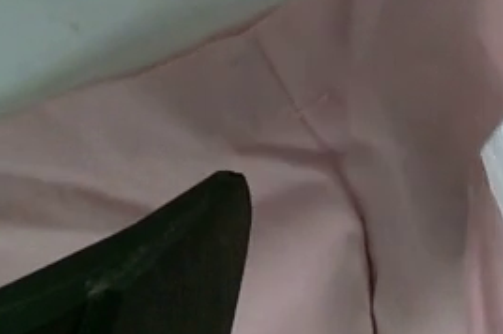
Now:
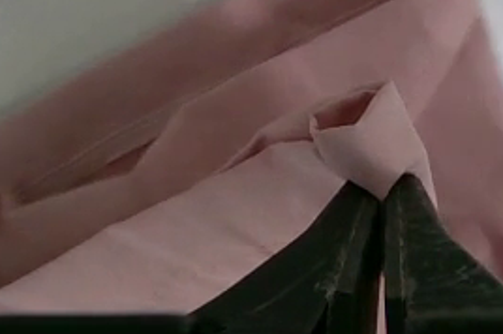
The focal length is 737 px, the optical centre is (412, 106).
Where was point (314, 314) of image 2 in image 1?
on the gripper
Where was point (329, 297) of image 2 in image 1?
on the gripper
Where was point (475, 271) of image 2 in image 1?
on the gripper
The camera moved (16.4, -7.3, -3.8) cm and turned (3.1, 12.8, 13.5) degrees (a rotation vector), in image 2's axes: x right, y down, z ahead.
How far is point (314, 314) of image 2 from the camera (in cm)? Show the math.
Same point in image 1: it moves with the camera, so can't triangulate
Estimated depth ≈ 7.7 cm
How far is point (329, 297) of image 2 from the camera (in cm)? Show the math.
Same point in image 1: it moves with the camera, so can't triangulate
Estimated depth ≈ 8.3 cm
